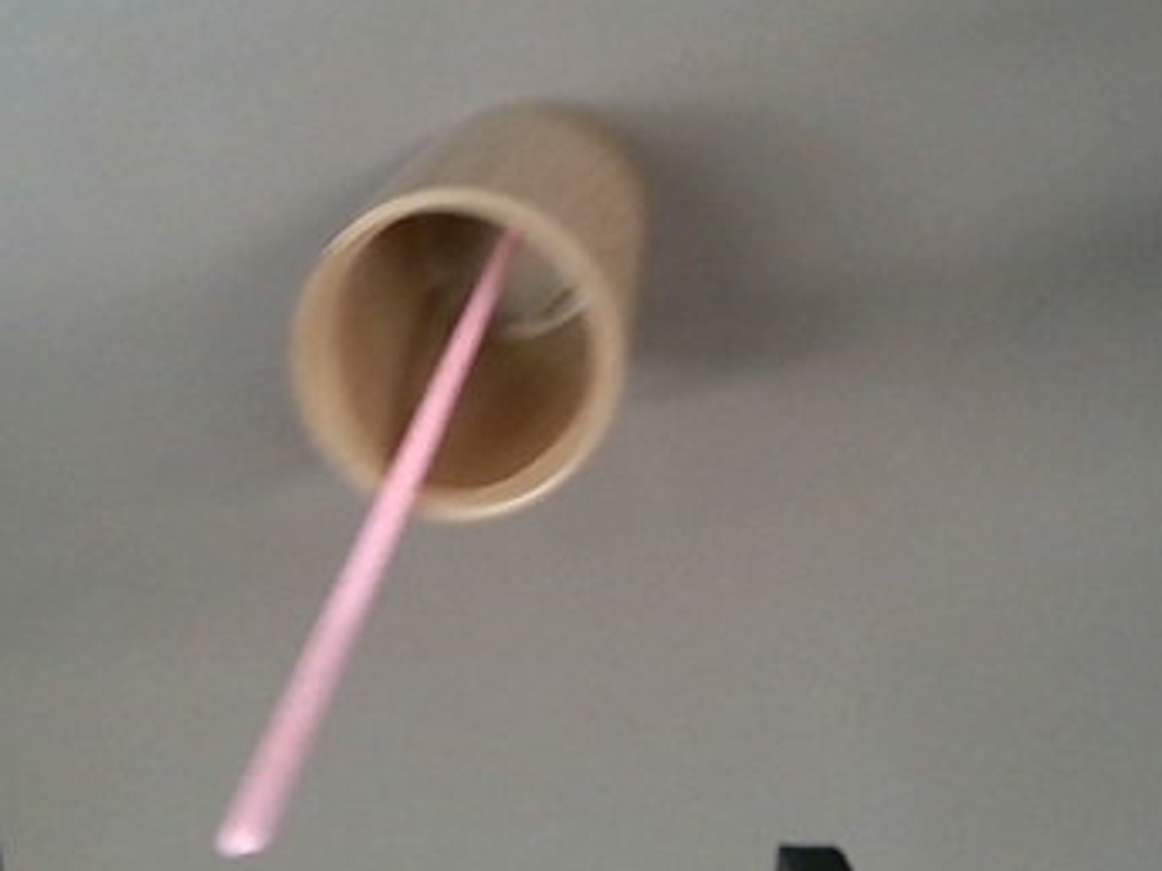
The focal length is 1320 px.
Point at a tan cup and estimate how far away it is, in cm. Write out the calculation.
Location: (536, 171)
Edges: (305, 286), (628, 328)
Span in the image = sqrt((628 - 305)^2 + (328 - 286)^2) = 326 px
Real span: about 7.7 cm
Depth = focal length * real span / span in the image = 1320 * 7.7 / 326 = 31.2 cm
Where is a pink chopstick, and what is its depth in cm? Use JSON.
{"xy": [265, 784], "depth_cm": 28.3}
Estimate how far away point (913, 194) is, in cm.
40.3
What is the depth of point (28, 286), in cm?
46.0
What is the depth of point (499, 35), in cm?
40.3
